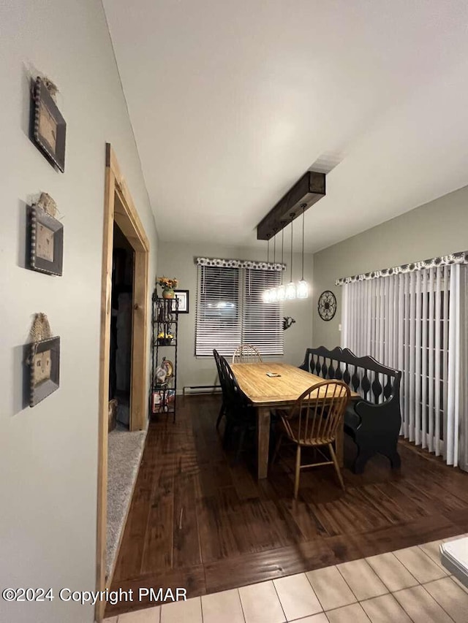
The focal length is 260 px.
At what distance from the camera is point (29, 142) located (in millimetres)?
541

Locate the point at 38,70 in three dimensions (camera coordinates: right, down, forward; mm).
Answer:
(-432, -533, 568)

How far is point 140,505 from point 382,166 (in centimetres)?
325

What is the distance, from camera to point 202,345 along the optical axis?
4.54m

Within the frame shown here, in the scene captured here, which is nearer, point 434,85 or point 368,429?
point 434,85

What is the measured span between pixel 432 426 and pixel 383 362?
85cm

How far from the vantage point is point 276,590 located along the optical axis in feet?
4.32

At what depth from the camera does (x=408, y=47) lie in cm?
116

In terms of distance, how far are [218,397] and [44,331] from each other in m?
4.01

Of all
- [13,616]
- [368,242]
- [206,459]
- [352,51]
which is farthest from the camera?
[368,242]

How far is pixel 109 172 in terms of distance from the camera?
1133mm

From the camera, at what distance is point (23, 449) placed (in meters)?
0.56

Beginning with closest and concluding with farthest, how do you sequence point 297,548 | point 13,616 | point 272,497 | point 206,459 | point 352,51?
1. point 13,616
2. point 352,51
3. point 297,548
4. point 272,497
5. point 206,459

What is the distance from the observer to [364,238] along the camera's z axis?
372 centimetres

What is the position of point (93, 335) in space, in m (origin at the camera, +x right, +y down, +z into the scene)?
(-0.56, 0.10, 1.02)

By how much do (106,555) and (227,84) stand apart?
263cm

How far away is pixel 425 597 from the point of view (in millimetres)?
1304

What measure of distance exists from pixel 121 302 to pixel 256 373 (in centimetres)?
186

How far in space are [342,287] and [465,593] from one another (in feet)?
11.2

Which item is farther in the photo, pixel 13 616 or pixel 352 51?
pixel 352 51

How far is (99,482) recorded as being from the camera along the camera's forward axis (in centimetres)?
111

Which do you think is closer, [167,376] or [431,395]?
[431,395]

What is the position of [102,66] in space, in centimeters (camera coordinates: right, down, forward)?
(-53, -99, 104)
